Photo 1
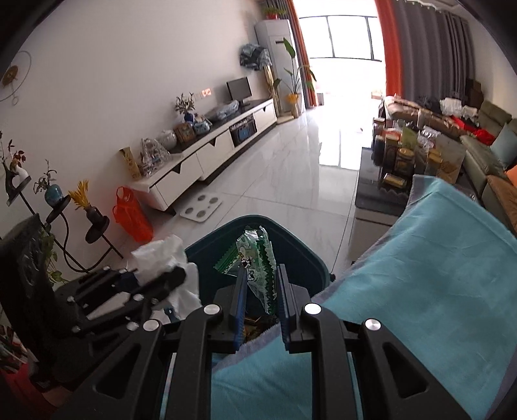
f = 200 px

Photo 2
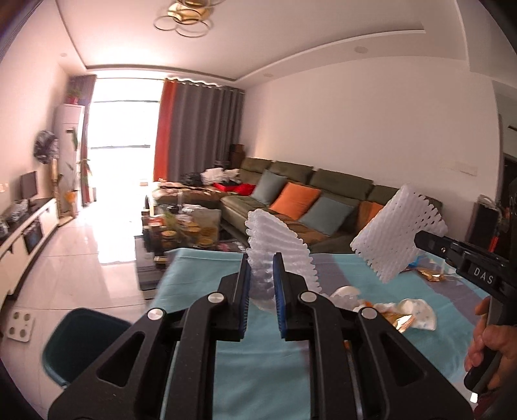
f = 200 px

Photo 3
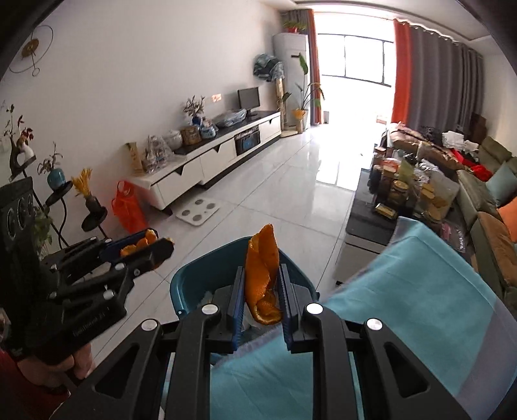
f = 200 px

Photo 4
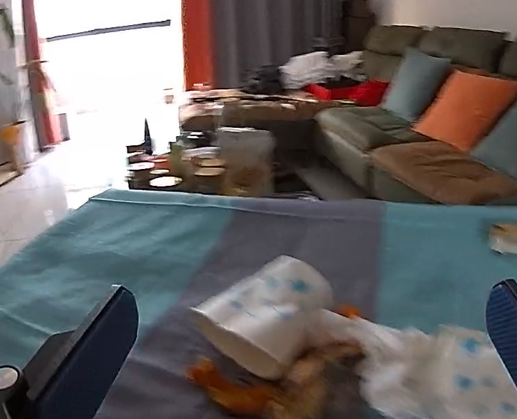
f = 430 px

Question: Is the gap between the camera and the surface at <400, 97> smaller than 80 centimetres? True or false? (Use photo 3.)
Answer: false

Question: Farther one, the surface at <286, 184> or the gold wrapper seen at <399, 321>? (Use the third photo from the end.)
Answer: the surface at <286, 184>

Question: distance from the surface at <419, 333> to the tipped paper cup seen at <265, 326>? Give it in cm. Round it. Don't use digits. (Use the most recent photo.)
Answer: nine centimetres

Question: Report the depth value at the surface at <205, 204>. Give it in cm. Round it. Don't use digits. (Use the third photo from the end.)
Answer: two hundred thirty centimetres

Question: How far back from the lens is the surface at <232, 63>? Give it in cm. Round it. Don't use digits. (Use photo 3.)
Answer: one hundred eighty-three centimetres

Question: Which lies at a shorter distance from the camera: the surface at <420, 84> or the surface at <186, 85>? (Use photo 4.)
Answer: the surface at <420, 84>

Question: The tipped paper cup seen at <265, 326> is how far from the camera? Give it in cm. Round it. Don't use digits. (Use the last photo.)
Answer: twenty-six centimetres

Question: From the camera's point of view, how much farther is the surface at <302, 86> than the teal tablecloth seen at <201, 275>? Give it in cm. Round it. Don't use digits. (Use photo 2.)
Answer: two hundred four centimetres

